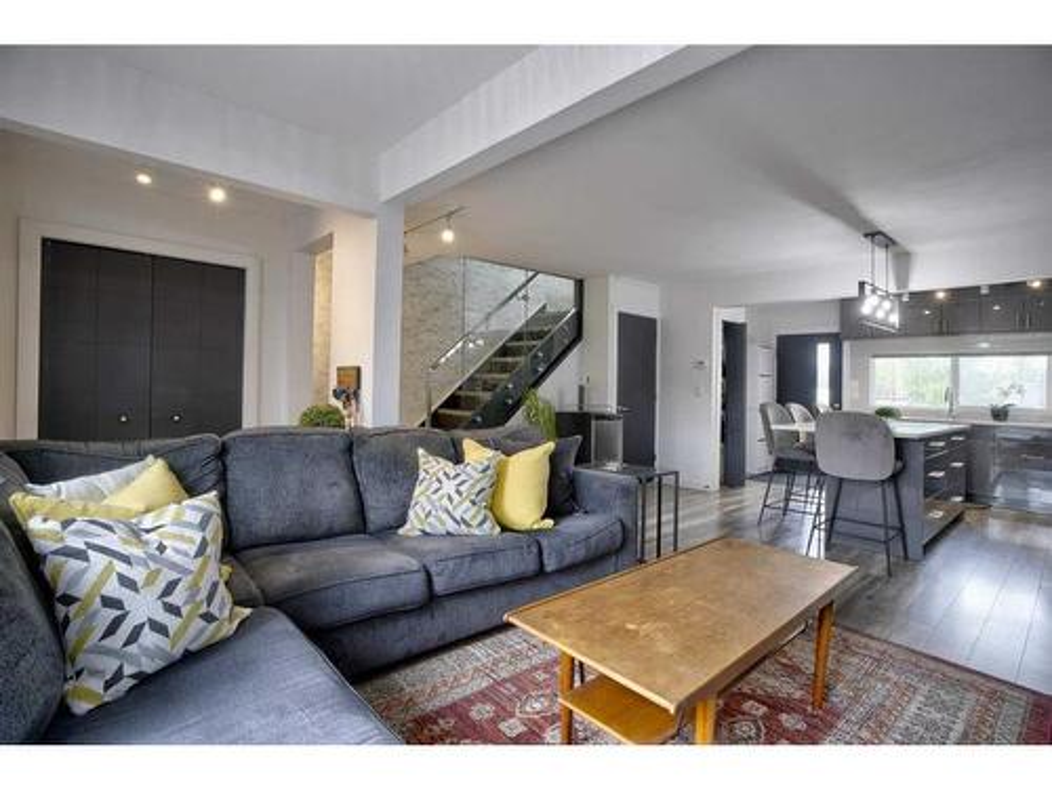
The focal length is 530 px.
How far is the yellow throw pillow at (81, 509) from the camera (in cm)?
138.1
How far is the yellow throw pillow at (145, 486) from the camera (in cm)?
175.0
